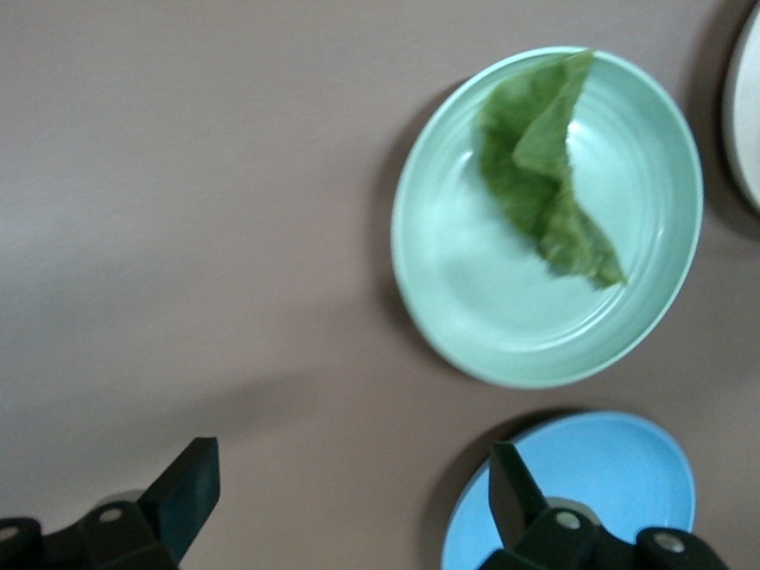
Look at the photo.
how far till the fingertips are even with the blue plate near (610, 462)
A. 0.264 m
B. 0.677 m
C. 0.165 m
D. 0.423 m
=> C
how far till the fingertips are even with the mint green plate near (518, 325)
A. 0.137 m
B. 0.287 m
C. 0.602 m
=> A
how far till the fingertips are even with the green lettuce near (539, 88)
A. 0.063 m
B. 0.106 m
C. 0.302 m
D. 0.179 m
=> B
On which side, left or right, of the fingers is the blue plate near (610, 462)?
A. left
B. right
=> B
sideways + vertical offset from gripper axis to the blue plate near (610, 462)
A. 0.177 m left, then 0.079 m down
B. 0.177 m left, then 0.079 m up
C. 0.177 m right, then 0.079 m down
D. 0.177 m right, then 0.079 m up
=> C
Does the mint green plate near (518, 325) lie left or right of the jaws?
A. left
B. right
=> B
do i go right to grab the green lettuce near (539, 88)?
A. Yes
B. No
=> A
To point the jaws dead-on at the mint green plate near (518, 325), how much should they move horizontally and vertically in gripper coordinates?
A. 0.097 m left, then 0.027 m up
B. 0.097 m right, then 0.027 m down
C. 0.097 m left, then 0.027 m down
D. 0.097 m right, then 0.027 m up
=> D
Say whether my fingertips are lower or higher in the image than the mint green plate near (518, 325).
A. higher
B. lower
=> B
